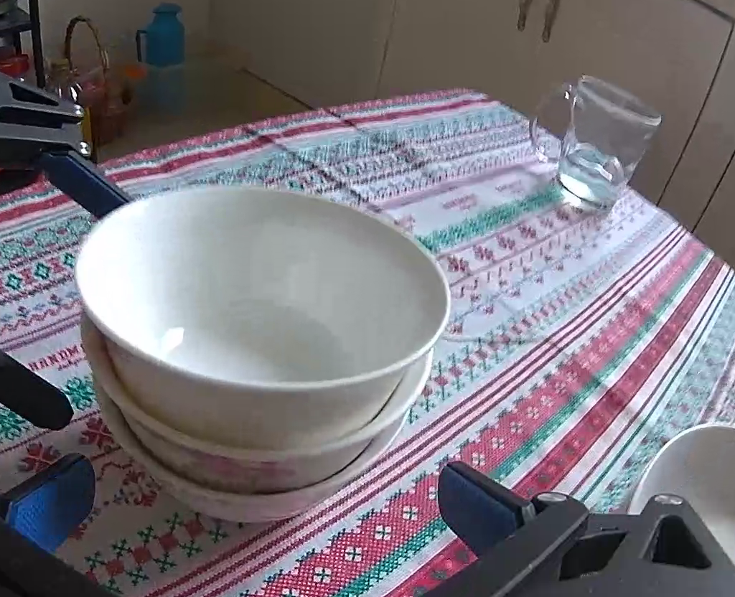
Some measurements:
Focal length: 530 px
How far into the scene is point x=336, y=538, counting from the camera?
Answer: 19.8 centimetres.
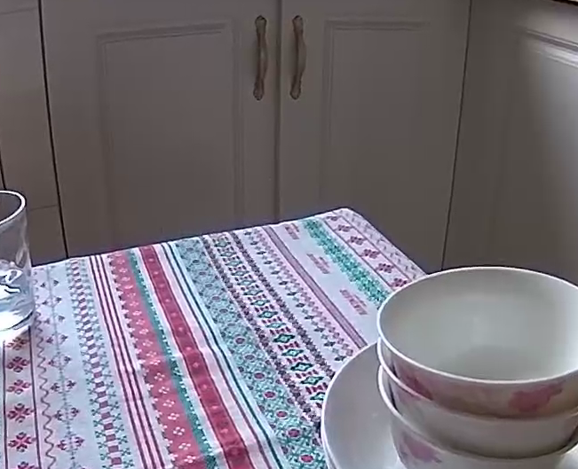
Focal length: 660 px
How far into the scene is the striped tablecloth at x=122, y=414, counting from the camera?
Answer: 40.0 centimetres.
